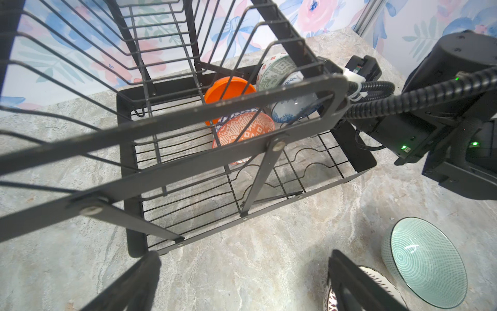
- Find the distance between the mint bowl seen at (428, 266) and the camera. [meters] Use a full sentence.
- The range from the camera to the mint bowl seen at (428, 266) is 0.292m.
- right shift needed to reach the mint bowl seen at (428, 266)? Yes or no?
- Yes
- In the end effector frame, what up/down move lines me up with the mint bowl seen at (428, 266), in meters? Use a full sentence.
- In the gripper frame, the vertical correction needed to align with the mint bowl seen at (428, 266) is 0.195m down.
